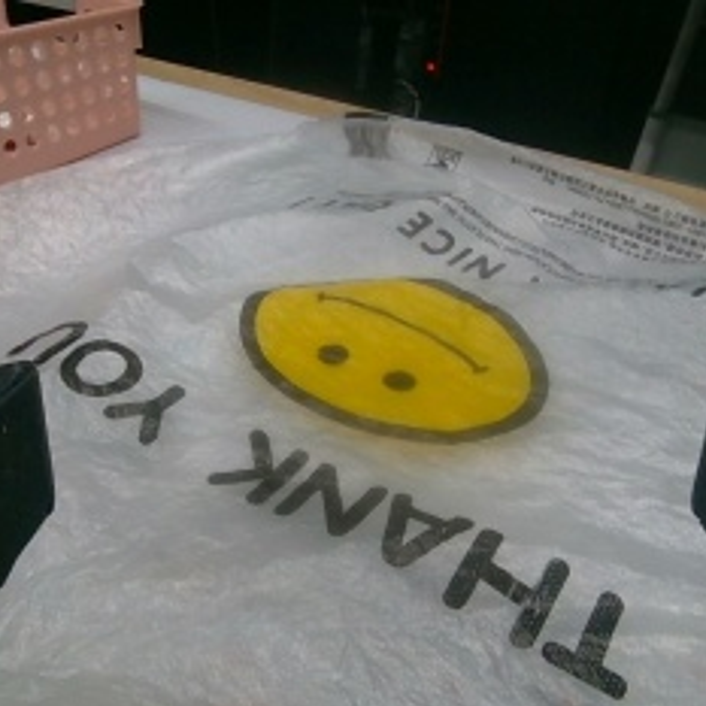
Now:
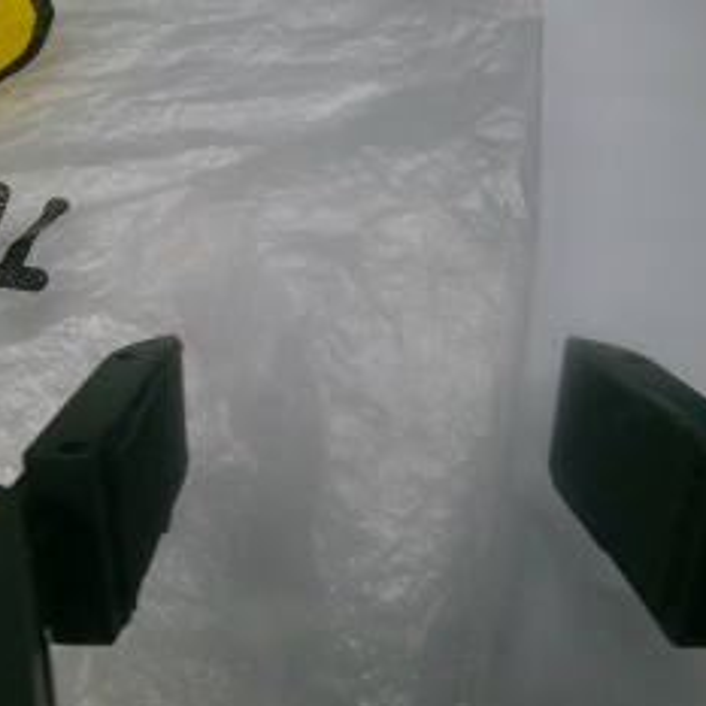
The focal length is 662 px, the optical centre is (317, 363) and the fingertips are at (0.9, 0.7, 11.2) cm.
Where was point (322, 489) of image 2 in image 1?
out of view
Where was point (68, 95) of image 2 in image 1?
[581, 469]
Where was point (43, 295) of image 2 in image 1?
[623, 704]
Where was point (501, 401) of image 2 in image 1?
out of view
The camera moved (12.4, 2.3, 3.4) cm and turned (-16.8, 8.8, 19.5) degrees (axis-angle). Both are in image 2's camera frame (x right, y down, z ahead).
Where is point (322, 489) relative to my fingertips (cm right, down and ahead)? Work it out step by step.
In image 1: out of view, so can't triangulate
Depth by eye ≈ 11.8 cm
Right of the camera = (x - centre x) * depth / focal length = (322 - 317) * 11.8 / 662 = 0.1 cm
Down from the camera = (y - centre y) * depth / focal length = (489 - 363) * 11.8 / 662 = 2.2 cm
From the fingertips = (right, down, depth) - fingertips = (0.1, 2.2, 11.8) - (0.9, 0.7, 11.2) = (-0.8, 1.5, 0.6) cm
Between the fingers? maybe
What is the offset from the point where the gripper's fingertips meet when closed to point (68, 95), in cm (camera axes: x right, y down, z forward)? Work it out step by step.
In image 1: (581, 469)
Lens distortion: small
Corrected for the turn = (581, 469) rotated by (16.8, -8.8, -19.5) degrees = (460, 202)
Disparity in x = 460 - 68 = 392 px
Pixels from centre = 460 - 317 = 143 px
Depth = (focal length * move right - pixels from centre * move ahead) / disparity = (662 * 12.4 - 143 * 3.4) / 392 = (8208.8 - 486.2) / 392 = 7722.6 / 392 = 19.7 cm
Right of the camera = (x - centre x) * depth / focal length = (68 - 317) * 19.7 / 662 = -7.4 cm
Down from the camera = (y - centre y) * depth / focal length = (95 - 363) * 19.7 / 662 = -8.0 cm
From the fingertips = (right, down, depth) - fingertips = (-7.4, -8.0, 19.7) - (0.9, 0.7, 11.2) = (-8.3, -8.7, 8.5) cm
Between the fingers? no
